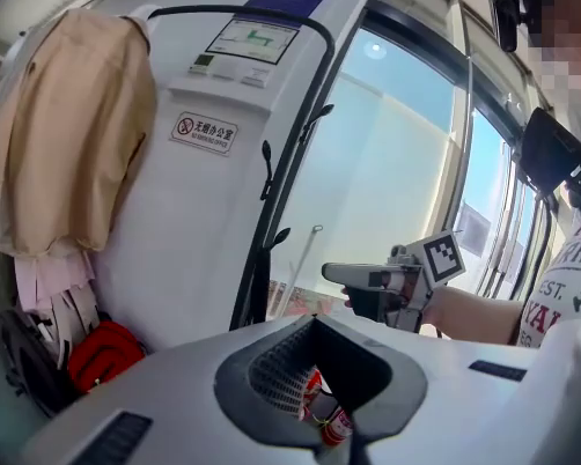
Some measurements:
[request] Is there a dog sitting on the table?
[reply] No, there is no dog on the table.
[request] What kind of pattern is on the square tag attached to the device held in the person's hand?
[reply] It has a blocky black and white pattern, like a printed marker.
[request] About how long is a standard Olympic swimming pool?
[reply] 50 metres
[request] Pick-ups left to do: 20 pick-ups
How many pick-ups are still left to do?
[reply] There are 20 pick-ups left to do.
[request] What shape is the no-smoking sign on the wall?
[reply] The sign is a rectangle.
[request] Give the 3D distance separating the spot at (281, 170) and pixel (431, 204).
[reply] About 106.0 cm
